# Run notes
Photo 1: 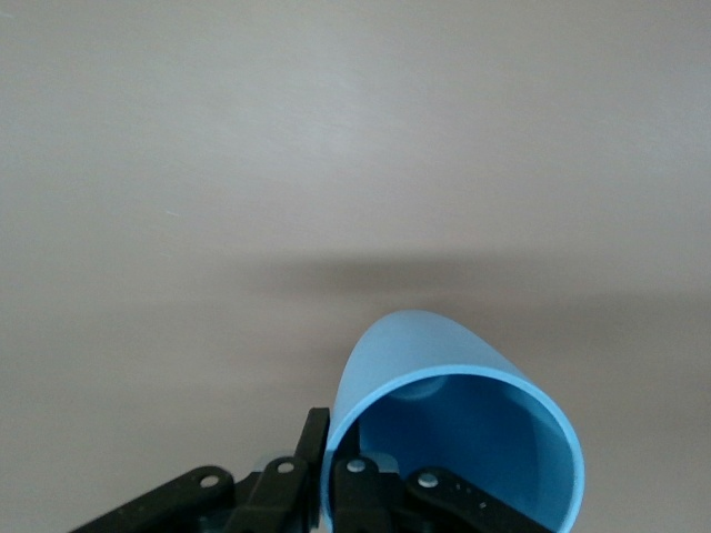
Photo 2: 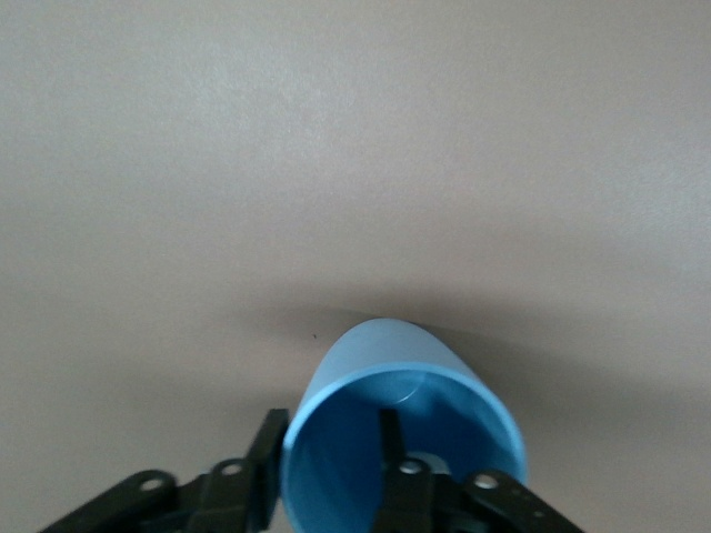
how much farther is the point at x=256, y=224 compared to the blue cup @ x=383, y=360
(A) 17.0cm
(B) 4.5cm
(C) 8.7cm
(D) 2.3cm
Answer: (C) 8.7cm
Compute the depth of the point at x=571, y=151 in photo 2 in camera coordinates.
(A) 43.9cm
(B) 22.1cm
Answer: (B) 22.1cm
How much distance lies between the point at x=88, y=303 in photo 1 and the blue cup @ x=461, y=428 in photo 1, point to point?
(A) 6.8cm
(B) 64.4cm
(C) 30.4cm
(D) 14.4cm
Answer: (C) 30.4cm
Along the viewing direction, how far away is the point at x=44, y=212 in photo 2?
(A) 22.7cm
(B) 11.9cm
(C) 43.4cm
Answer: (A) 22.7cm
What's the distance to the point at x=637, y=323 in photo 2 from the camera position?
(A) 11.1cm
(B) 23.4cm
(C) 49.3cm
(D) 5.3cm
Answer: (B) 23.4cm
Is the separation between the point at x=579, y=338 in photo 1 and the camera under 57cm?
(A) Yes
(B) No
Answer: (A) Yes
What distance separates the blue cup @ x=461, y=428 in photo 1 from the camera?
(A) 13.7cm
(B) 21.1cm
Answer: (B) 21.1cm
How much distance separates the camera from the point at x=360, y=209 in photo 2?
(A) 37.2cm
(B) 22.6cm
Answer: (B) 22.6cm
